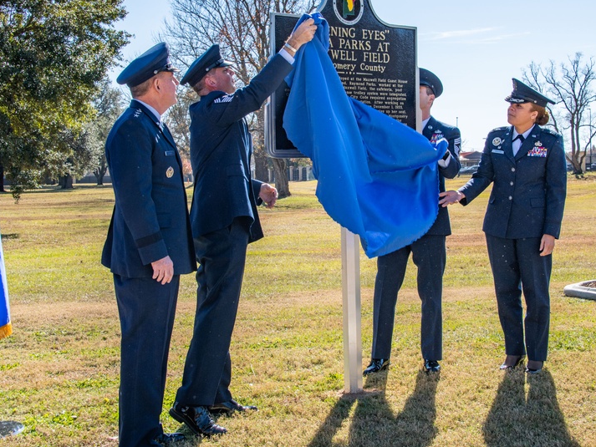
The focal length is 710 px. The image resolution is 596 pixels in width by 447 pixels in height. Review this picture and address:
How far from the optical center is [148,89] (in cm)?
412

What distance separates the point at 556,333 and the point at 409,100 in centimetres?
279

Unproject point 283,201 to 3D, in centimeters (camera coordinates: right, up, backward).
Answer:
(-76, 118, -3880)

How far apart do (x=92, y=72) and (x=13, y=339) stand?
662 inches

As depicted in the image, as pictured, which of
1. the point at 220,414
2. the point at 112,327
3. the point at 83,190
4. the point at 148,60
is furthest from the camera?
the point at 83,190

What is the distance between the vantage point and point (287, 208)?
3383 cm

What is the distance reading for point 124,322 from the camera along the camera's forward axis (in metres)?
4.06

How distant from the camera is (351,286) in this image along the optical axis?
5200mm

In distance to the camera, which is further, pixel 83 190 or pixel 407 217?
pixel 83 190

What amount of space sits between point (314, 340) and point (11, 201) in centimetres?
4264

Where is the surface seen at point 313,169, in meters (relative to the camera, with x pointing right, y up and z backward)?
(0.10, 0.36, -4.68)

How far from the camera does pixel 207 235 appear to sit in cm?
455

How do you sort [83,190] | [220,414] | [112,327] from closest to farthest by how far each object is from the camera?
[220,414]
[112,327]
[83,190]

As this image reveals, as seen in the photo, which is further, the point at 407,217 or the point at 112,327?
the point at 112,327

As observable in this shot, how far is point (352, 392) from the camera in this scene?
16.8 ft

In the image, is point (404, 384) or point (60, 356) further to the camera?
point (60, 356)

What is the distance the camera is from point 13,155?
2256cm

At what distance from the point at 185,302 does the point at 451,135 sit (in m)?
5.01

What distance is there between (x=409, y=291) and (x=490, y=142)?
4450 millimetres

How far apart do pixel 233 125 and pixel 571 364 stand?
10.9 ft

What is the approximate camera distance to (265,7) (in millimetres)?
38153

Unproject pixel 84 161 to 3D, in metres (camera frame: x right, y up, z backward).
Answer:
(-19.52, 5.67, -66.03)

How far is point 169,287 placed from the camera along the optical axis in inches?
161
